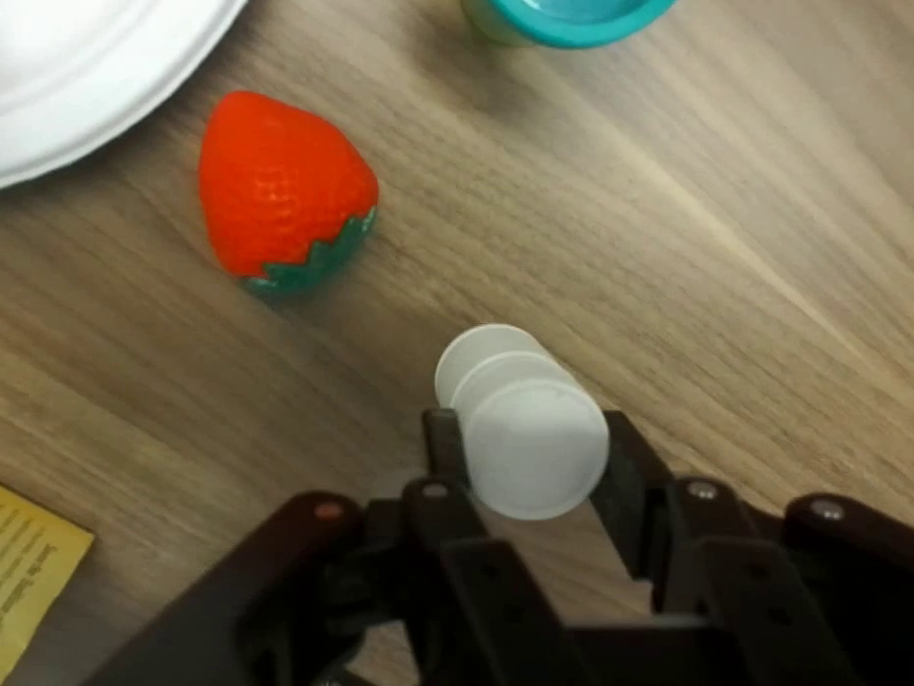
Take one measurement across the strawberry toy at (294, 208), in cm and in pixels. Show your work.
Real span ≈ 4.3 cm
Opposite edges: (198, 171), (366, 236)
Span in pixels = √((366 - 198)² + (236 - 171)²) = 180 px
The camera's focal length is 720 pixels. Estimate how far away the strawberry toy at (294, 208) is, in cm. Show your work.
Distance from the camera = focal length · real span / span in pixels = 720 · 4.3 / 180 = 17.2 cm
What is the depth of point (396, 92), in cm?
20.1
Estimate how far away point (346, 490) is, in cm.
23.6
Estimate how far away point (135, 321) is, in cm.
21.5
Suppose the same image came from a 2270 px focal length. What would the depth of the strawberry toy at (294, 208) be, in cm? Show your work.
Distance from the camera = focal length · real span / span in pixels = 2270 · 4.3 / 180 = 54.2 cm
